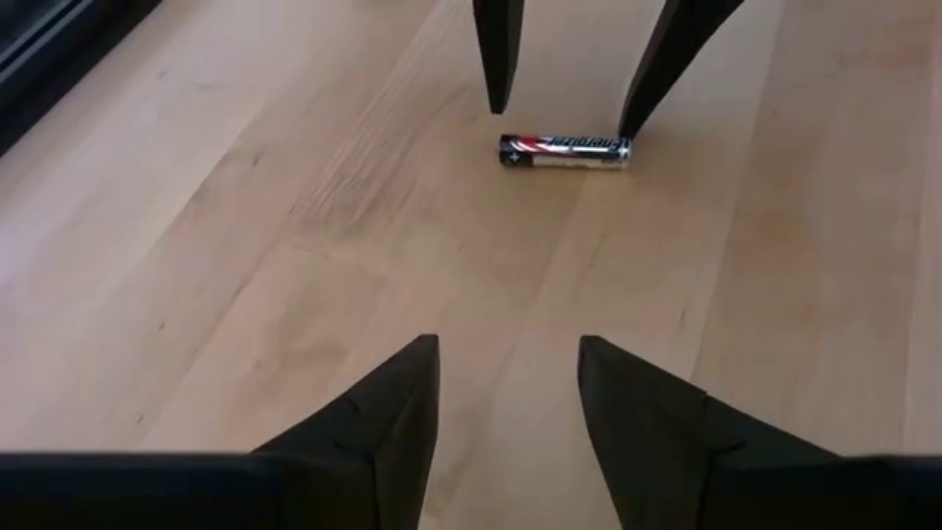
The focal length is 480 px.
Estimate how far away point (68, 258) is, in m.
0.18
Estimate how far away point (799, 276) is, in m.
0.13
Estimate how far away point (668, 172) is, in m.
0.15
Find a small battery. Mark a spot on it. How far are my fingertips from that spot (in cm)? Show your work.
Where the fingertips would meet: pixel (519, 353), depth ≈ 11.0 cm
Small battery: pixel (527, 152), depth ≈ 16.3 cm
Forward = object depth − fingertip depth = 16.3 − 11.0 = 5.3 cm
Right of the fingertips ≈ 0.8 cm
Down from the fingertips ≈ -5.9 cm
Total distance = √(forward² + right² + down²) = √(5.3² + 0.8² + (-5.9)²) = 8.0 cm
